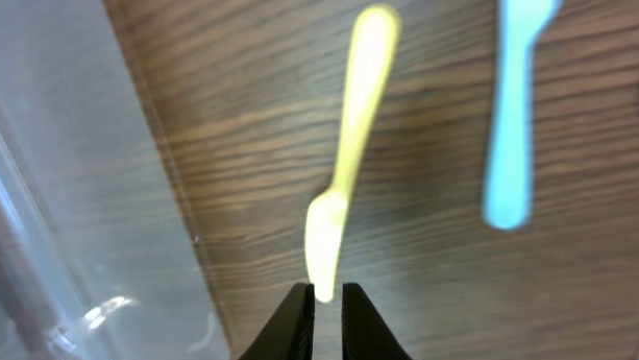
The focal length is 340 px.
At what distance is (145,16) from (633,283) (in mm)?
308

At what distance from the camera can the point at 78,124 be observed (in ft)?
0.70

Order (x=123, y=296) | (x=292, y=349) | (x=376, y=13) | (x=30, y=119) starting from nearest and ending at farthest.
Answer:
(x=292, y=349), (x=376, y=13), (x=30, y=119), (x=123, y=296)

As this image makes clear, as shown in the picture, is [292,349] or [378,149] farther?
[378,149]

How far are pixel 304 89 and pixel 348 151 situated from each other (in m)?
0.04

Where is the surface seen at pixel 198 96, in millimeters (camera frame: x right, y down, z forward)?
(-70, -48, 195)

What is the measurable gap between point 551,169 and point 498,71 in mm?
59

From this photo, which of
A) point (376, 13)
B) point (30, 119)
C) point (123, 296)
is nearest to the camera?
point (376, 13)

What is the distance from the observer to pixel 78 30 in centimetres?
19.4

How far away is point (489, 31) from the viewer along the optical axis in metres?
0.16

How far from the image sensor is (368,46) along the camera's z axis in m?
0.17

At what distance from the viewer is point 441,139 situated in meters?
0.18

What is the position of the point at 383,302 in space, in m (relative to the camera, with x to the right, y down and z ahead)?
(0.041, 0.078, 0.215)

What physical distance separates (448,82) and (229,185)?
13.7 centimetres

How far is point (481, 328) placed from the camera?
0.687 feet

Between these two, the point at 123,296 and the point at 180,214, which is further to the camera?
the point at 123,296

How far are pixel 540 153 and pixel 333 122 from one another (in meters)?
0.11

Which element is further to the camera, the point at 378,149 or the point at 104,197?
the point at 104,197

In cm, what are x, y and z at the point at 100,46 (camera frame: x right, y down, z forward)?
(-12.7, -7.7, 19.4)

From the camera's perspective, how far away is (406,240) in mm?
200

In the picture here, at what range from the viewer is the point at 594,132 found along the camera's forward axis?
166mm

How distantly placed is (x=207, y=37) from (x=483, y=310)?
22.7 cm

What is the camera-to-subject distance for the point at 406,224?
197 mm
